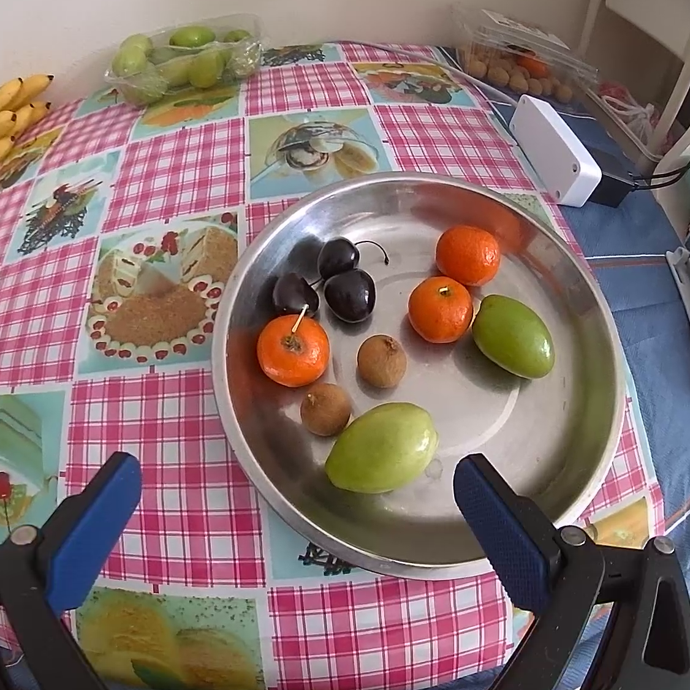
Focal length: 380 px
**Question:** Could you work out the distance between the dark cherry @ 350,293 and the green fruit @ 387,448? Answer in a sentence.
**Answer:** The actual distance between the dark cherry @ 350,293 and the green fruit @ 387,448 is close to 8.9 centimetres.

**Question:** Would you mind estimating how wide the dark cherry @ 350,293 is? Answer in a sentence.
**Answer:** The physical width of the dark cherry @ 350,293 comes out to 2.8 centimetres.

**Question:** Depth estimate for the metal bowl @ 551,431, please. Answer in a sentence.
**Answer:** The camera is separated from the metal bowl @ 551,431 by 18.0 centimetres.

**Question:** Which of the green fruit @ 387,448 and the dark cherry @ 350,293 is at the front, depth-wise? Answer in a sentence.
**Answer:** Between the green fruit @ 387,448 and the dark cherry @ 350,293, the one more in the foreground is the green fruit.

